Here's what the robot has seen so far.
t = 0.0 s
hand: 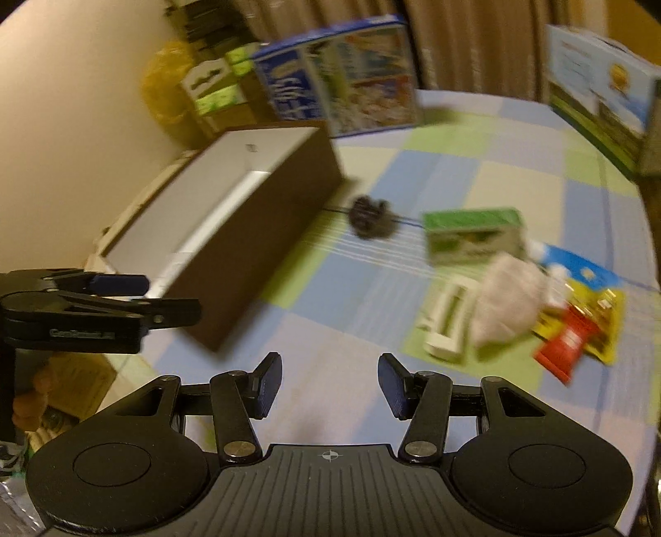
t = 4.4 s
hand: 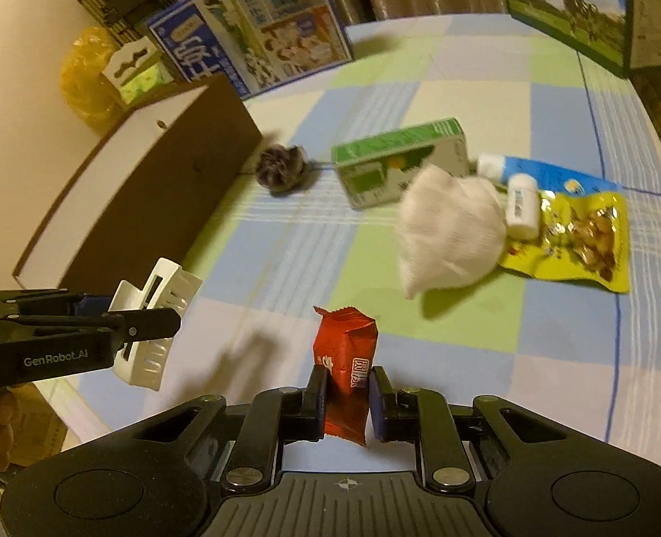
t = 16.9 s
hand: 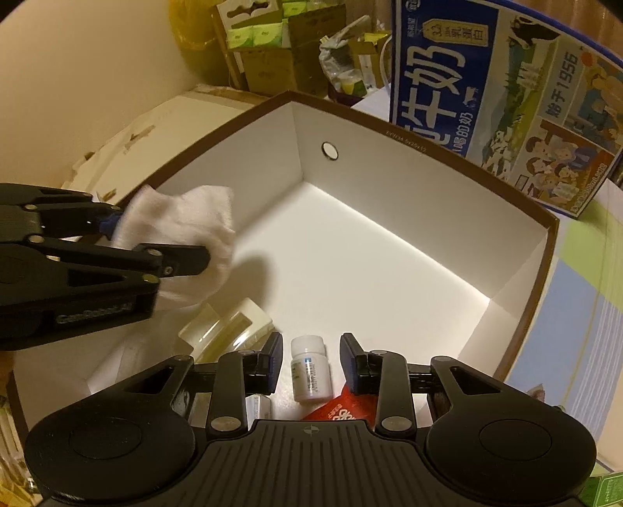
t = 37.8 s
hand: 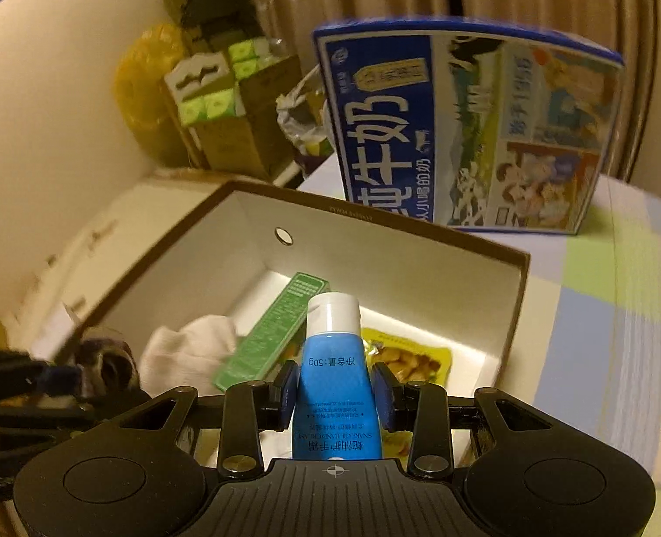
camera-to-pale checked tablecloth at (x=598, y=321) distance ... 22.5 cm.
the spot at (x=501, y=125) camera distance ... 23.1 cm.
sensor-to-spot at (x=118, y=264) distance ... 89.9 cm.
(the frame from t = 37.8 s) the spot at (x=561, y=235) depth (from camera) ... 30.0 cm.
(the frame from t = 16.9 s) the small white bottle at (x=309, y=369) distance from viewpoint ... 18.7 cm.
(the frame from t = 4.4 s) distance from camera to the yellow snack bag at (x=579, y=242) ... 20.3 cm.
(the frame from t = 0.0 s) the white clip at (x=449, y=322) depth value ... 26.6 cm.
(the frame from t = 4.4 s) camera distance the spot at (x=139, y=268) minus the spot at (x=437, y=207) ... 11.2 cm.
